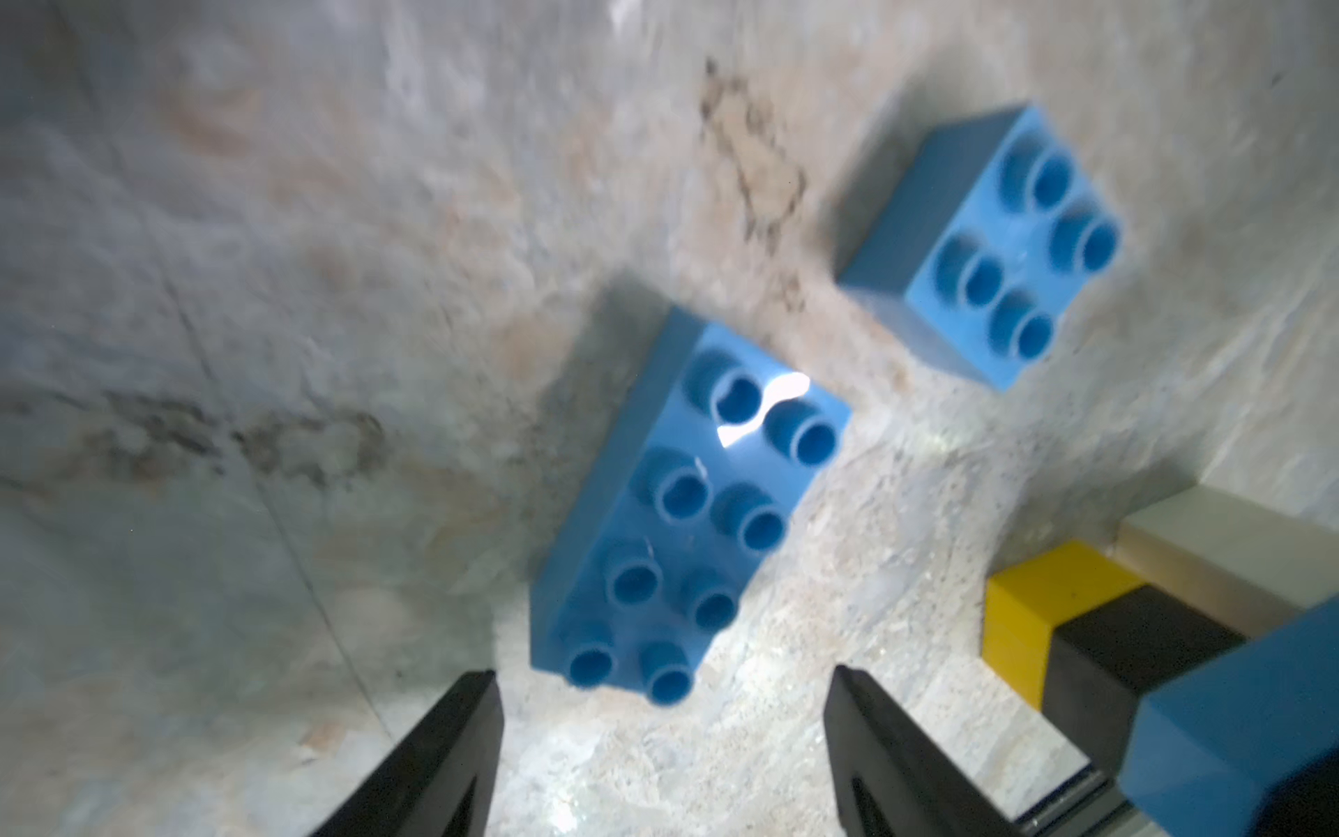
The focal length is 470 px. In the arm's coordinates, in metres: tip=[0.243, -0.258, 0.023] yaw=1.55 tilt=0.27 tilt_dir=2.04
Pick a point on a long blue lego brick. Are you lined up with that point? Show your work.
Long blue lego brick: at (1211, 734)
Where the gripper would land: (646, 635)
Gap right in the image ≈ 0.102 m
Gap up in the image ≈ -0.005 m
Image right, in the arm's axes = (cos(yaw), sin(yaw)) = (cos(1.55), sin(1.55)) = (0.021, 1.000)
Image up, in the arm's axes = (-sin(yaw), cos(yaw)) = (-1.000, 0.021)
Move = gap right × image right + gap up × image up = 0.102 × (0.021, 1.000) + (-0.005) × (-1.000, 0.021) = (0.007, 0.102) m
New position = tip + move = (0.243, -0.258) + (0.007, 0.102) = (0.250, -0.156) m
Length of the move = √(0.007² + 0.102²) = 0.102 m
Lined up (within 0.02 m)? 0.102 ≥ 0.02, so no
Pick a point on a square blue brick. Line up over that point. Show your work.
Square blue brick: at (992, 236)
Where the gripper would land: (646, 635)
Gap right in the image ≈ 0.054 m
Gap up in the image ≈ 0.081 m
Image right, in the arm's axes = (cos(yaw), sin(yaw)) = (cos(1.55), sin(1.55)) = (0.021, 1.000)
Image up, in the arm's axes = (-sin(yaw), cos(yaw)) = (-1.000, 0.021)
Move = gap right × image right + gap up × image up = 0.054 × (0.021, 1.000) + 0.081 × (-1.000, 0.021) = (-0.080, 0.056) m
New position = tip + move = (0.243, -0.258) + (-0.080, 0.056) = (0.163, -0.202) m
Length of the move = √((-0.080)² + 0.056²) = 0.098 m
Lined up before moving (within 0.02 m)? 0.098 ≥ 0.02, so no
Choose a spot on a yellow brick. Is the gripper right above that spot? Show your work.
Yellow brick: at (1067, 582)
Where the gripper would land: (646, 635)
Gap right in the image ≈ 0.113 m
Gap up in the image ≈ -0.001 m
Image right, in the arm's axes = (cos(yaw), sin(yaw)) = (cos(1.55), sin(1.55)) = (0.021, 1.000)
Image up, in the arm's axes = (-sin(yaw), cos(yaw)) = (-1.000, 0.021)
Move = gap right × image right + gap up × image up = 0.113 × (0.021, 1.000) + (-0.001) × (-1.000, 0.021) = (0.003, 0.113) m
New position = tip + move = (0.243, -0.258) + (0.003, 0.113) = (0.246, -0.145) m
Length of the move = √(0.003² + 0.113²) = 0.113 m
Lined up (within 0.02 m)? 0.113 ≥ 0.02, so no
